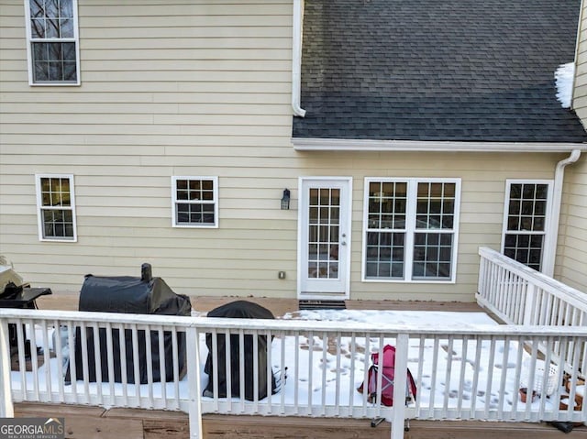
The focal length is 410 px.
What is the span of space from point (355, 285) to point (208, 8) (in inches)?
163

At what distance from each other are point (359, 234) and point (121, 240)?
3333mm

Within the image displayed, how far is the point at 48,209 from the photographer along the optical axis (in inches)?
226

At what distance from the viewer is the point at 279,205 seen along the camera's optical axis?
552cm

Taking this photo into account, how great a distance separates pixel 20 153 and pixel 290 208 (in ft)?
12.5

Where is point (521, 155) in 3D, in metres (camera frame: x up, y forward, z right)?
(0.84, 5.35, 3.00)

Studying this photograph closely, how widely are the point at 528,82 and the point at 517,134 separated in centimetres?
119

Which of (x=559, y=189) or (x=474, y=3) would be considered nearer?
(x=559, y=189)

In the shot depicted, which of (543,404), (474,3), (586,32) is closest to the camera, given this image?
(543,404)

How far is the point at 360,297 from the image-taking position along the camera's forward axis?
5.67 metres

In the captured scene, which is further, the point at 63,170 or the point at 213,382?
the point at 63,170

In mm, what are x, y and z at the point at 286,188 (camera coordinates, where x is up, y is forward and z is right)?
(420, 5480, -93)

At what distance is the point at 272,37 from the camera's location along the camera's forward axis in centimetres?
521

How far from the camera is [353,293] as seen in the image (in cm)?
567

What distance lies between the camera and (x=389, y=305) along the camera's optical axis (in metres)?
5.45

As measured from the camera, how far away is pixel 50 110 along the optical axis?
5.51m

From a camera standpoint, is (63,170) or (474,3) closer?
(63,170)

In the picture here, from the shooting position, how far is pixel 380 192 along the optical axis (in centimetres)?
550

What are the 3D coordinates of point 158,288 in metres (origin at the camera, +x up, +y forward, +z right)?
(-0.54, 3.17, -1.05)

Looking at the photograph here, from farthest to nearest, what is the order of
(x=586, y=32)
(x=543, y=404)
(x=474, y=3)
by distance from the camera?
(x=474, y=3) > (x=586, y=32) > (x=543, y=404)

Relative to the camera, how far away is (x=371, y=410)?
8.98ft

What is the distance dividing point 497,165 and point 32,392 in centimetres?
557

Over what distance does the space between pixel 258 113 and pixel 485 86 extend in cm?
325
